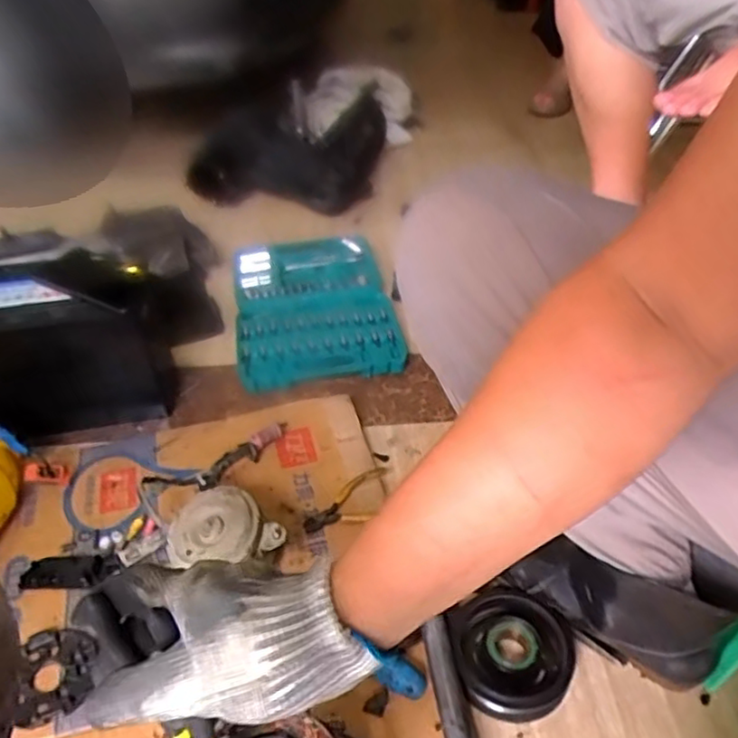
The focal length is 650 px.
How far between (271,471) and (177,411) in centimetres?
19.3

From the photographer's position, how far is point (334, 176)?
51.47 inches

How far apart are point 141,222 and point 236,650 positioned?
1.013 metres

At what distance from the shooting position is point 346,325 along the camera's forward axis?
1.041 m

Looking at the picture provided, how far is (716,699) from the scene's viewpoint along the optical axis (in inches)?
23.83

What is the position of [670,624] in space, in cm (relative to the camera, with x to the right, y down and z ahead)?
(25.8, 21.8, 55.8)

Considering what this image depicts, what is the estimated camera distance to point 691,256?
11.03 inches

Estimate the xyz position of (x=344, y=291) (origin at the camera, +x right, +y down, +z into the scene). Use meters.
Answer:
(-0.041, -0.129, 1.086)

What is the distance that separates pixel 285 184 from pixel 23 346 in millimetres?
683

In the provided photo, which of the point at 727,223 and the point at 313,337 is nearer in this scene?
the point at 727,223

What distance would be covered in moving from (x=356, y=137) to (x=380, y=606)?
1.214 metres

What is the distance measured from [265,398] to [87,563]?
33.5 centimetres

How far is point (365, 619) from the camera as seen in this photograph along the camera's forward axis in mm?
305

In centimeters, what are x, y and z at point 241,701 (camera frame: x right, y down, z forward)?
(-5.6, 14.8, 29.0)

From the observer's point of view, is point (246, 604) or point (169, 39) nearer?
point (246, 604)

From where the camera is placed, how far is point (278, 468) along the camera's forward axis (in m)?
0.809

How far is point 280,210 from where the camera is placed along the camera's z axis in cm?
139.1

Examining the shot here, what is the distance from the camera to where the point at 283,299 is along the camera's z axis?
3.490ft

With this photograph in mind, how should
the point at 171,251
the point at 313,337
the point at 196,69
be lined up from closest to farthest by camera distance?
the point at 313,337 < the point at 171,251 < the point at 196,69

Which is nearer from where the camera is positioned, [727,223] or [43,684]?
[727,223]

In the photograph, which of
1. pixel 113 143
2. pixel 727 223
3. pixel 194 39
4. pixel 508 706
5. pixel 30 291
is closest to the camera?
pixel 727 223

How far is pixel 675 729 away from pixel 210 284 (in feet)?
2.939

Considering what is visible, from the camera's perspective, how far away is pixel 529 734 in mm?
584
